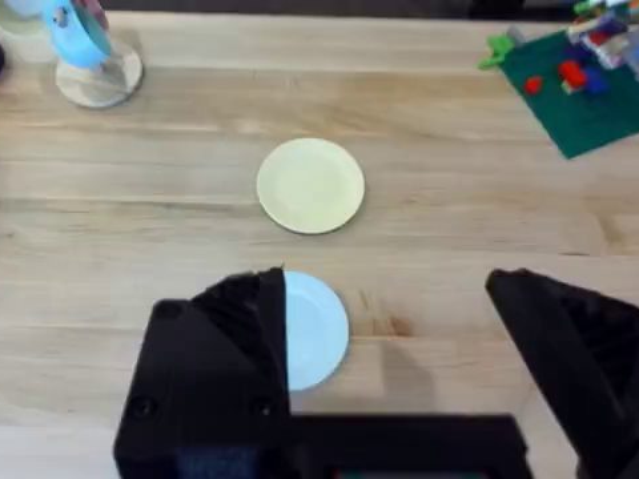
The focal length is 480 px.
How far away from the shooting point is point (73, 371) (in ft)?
1.44

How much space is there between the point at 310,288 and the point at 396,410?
0.452 ft

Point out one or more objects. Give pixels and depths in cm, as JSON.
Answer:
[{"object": "cream-white plate", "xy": [309, 186], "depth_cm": 52.5}, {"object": "blue cup", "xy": [79, 32], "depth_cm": 44.2}, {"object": "green baseplate", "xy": [585, 123], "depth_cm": 58.5}, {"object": "light blue plate", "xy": [318, 330], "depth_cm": 46.8}]

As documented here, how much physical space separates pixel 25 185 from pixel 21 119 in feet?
0.29

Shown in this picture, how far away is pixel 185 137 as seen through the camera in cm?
54.1

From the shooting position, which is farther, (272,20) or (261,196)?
(272,20)

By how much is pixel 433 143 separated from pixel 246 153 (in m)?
0.21

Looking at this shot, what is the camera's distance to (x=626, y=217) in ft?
1.79

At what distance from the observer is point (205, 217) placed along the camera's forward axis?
50.7cm

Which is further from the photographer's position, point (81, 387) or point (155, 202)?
point (155, 202)

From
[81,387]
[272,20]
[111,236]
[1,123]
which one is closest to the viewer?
[81,387]

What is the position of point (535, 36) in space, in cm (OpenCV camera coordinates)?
(26.7, -25.2, 63.1)

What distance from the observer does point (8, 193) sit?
499 millimetres

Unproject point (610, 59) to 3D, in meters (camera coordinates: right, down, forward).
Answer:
(0.315, -0.196, 0.559)

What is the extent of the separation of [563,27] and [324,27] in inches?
11.83

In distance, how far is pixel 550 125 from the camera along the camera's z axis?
58.2cm

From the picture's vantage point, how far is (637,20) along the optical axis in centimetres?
53.5

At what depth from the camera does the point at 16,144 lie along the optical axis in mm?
521
